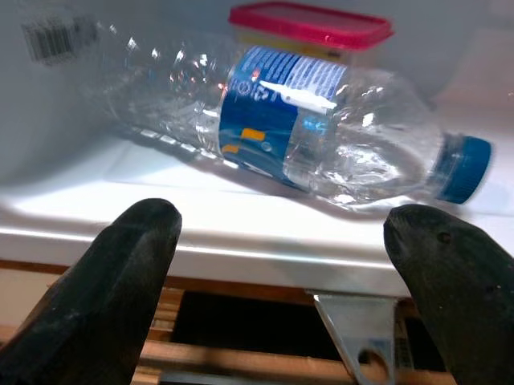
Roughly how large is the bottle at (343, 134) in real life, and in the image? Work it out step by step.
Real size: about 19.5 cm
Edge pixels: (97, 84), (487, 164)
Size in the image = sqrt((487 - 97)^2 + (164 - 84)^2) = 398 px
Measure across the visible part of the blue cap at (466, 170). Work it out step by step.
Real size: about 2.7 cm
Edge pixels: (453, 202), (481, 139)
Size in the image = sqrt((481 - 453)^2 + (202 - 139)^2) = 69 px
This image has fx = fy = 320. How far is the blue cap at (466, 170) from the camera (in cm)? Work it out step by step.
Distance from the camera = focal length * real size / size in the image = 320 * 2.7 / 69 = 12.5 cm
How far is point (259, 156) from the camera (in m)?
0.152
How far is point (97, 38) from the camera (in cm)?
19.4
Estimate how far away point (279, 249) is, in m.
0.139
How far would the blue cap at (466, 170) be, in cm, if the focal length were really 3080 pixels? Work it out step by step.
Distance from the camera = focal length * real size / size in the image = 3080 * 2.7 / 69 = 120.5 cm
